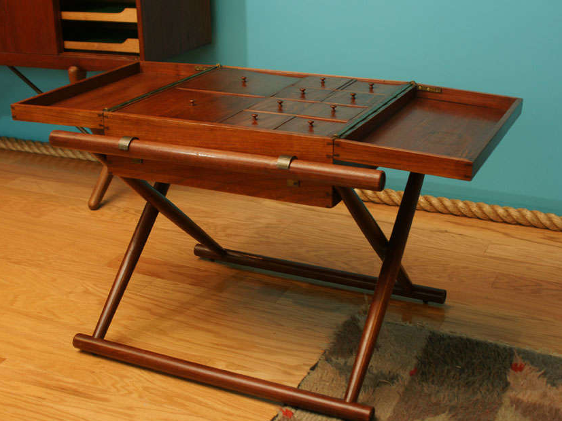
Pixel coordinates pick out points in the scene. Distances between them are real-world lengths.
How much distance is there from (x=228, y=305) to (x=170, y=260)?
358mm

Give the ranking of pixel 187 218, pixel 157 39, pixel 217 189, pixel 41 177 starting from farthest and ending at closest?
1. pixel 41 177
2. pixel 157 39
3. pixel 187 218
4. pixel 217 189

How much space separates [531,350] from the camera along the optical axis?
1.85 meters

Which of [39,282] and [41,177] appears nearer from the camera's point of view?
[39,282]

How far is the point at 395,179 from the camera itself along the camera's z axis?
110 inches

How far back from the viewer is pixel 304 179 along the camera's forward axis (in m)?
1.44

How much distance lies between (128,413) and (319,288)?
2.50 ft

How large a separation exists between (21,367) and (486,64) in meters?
1.82

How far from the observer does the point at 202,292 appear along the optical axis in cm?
217

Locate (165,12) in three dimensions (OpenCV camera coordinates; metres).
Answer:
(-0.42, -0.72, 2.55)

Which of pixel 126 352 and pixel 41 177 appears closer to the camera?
pixel 126 352

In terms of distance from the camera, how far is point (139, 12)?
242cm

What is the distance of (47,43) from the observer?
2.59 metres

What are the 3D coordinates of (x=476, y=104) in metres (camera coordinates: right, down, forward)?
(0.48, -0.26, 1.77)

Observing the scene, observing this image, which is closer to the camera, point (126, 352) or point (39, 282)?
point (126, 352)

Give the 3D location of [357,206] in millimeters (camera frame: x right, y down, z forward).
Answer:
(188, -9, 1758)

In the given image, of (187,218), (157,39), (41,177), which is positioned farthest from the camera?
(41,177)

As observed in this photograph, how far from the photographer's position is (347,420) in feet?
5.26

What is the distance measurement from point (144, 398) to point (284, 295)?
1.98ft

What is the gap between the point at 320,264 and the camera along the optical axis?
2.32 metres

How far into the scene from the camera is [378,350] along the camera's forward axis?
6.09ft

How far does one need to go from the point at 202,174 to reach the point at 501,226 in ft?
4.58

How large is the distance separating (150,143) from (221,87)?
393mm
